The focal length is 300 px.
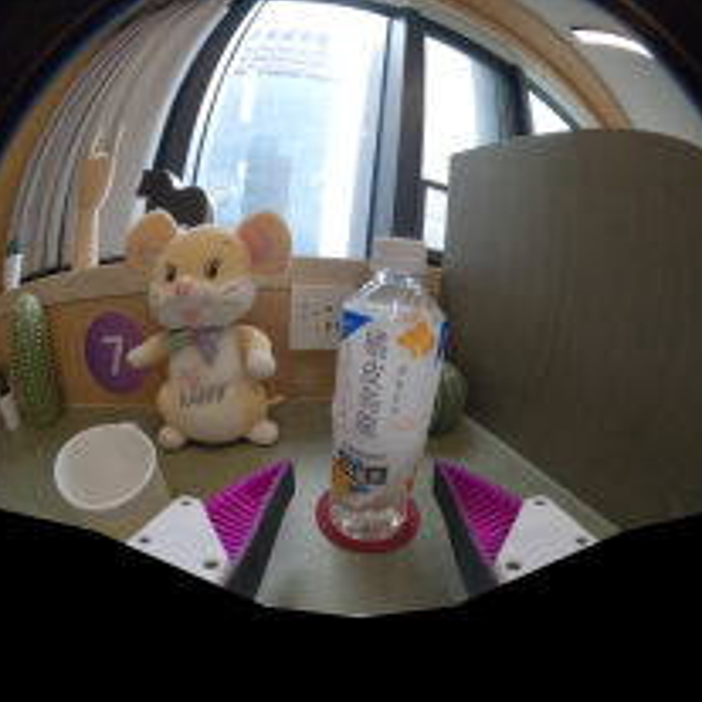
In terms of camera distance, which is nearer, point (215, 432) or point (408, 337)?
point (408, 337)

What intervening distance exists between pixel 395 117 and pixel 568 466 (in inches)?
45.67

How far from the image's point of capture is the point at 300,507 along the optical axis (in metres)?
0.234

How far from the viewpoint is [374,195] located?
100.9cm

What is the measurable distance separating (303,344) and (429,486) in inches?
9.50

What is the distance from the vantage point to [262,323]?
14.72 inches

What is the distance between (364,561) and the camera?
0.182m

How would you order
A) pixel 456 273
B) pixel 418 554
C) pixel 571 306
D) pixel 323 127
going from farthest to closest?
pixel 323 127 → pixel 456 273 → pixel 571 306 → pixel 418 554

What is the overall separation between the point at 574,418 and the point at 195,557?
32.9cm

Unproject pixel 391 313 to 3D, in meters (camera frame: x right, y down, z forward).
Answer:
(0.021, -0.019, 0.151)

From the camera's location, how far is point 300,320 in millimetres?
386

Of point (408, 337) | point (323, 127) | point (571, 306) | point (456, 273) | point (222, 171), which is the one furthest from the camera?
point (323, 127)

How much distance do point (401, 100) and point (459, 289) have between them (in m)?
0.918

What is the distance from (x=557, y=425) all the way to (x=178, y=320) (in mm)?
409

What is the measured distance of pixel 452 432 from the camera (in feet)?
1.200

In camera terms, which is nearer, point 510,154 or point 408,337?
point 408,337

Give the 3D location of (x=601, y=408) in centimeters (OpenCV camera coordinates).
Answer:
(24.2, 5.7, 20.4)

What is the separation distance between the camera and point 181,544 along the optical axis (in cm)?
6.7

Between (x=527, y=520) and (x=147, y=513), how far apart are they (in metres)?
0.196

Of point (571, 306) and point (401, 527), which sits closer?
point (401, 527)

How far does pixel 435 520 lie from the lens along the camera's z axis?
0.731 ft

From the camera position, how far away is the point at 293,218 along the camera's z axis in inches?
37.70

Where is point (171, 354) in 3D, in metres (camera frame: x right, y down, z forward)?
(-0.192, 0.004, 0.275)
